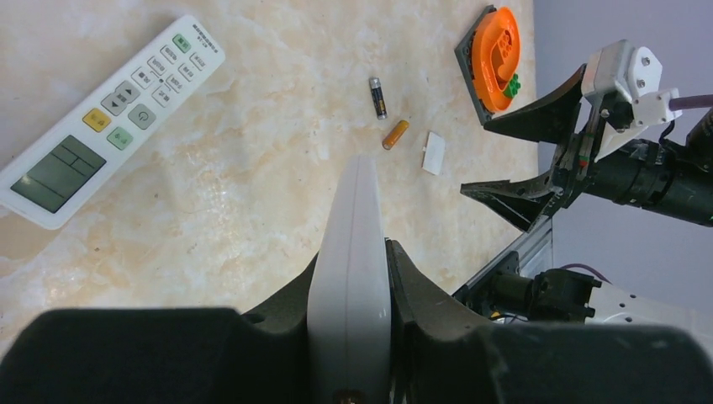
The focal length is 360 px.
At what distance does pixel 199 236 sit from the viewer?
0.262 meters

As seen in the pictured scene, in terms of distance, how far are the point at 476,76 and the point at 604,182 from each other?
0.256 m

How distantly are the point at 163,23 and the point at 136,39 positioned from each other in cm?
2.2

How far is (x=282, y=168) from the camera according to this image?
30.9cm

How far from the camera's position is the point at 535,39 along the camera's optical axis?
743 mm

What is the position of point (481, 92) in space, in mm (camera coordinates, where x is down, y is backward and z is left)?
(-156, -515, -169)

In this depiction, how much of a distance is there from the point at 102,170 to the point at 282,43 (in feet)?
0.558

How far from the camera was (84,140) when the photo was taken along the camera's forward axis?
0.638 feet

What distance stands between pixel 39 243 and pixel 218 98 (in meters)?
0.140

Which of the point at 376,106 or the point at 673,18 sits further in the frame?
the point at 673,18

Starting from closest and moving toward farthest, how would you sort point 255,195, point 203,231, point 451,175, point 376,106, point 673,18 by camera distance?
point 203,231
point 255,195
point 376,106
point 451,175
point 673,18

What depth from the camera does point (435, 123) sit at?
46.8 centimetres

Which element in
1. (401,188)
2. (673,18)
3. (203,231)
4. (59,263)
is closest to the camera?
(59,263)

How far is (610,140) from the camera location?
275mm

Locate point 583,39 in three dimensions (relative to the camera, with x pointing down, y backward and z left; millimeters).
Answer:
(-309, -686, -423)

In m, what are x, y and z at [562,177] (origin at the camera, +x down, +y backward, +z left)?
(-0.020, -0.282, -0.156)

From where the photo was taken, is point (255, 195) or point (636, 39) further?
point (636, 39)

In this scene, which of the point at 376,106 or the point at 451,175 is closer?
the point at 376,106

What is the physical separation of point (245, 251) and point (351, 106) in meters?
0.172

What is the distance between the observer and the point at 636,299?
473 mm

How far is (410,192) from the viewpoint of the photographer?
441mm

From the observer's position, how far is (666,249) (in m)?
0.692
